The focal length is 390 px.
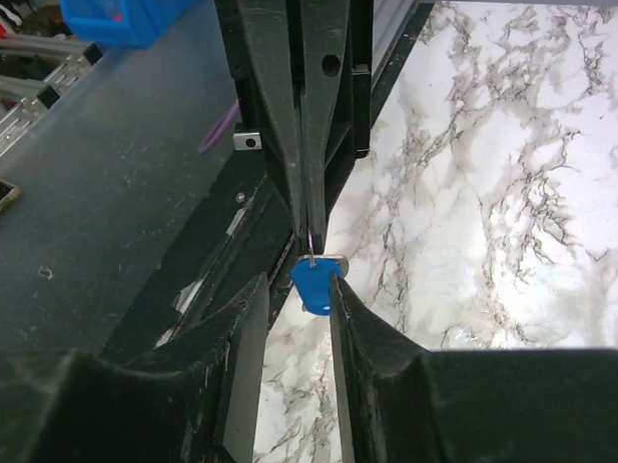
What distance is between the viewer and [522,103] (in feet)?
1.490

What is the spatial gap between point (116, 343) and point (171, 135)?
0.293 meters

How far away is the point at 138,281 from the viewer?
0.424 meters

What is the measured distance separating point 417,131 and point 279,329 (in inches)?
10.98

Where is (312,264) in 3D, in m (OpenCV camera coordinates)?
(0.001, 0.014, 0.167)

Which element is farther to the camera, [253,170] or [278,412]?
[253,170]

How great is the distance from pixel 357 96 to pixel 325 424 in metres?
0.249

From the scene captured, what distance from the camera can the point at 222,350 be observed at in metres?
0.083

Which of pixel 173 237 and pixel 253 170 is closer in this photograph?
pixel 173 237

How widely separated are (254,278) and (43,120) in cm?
66.9

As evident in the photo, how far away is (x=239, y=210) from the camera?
1.474 ft

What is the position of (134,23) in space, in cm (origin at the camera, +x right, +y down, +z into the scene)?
(-28.8, -34.4, 65.0)

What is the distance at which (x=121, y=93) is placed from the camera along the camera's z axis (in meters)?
0.634

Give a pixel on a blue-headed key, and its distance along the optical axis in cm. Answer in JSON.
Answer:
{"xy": [314, 285], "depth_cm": 17.0}

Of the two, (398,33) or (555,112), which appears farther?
(398,33)

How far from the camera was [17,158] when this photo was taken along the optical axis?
0.595m

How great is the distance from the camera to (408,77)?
1.704ft

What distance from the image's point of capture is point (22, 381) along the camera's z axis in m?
0.033
